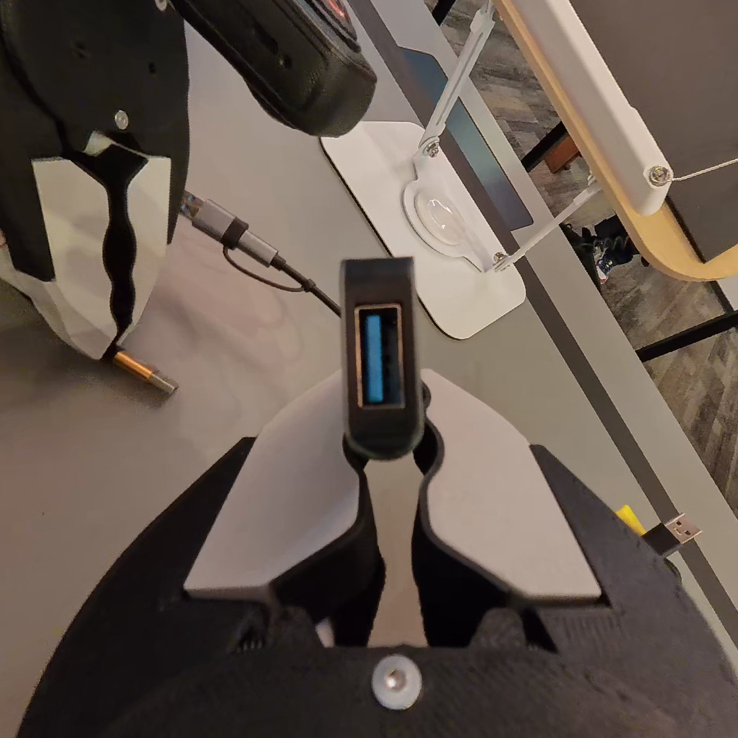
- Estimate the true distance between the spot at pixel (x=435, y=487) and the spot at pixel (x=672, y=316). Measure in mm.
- 3467 millimeters
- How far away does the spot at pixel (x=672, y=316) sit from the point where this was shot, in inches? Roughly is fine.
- 109 inches
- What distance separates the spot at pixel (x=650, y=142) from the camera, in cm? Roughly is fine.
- 24 centimeters
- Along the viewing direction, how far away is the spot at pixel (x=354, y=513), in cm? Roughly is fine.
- 7 centimeters
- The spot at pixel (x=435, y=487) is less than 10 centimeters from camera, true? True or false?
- true
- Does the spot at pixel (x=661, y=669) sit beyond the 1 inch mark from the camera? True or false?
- true
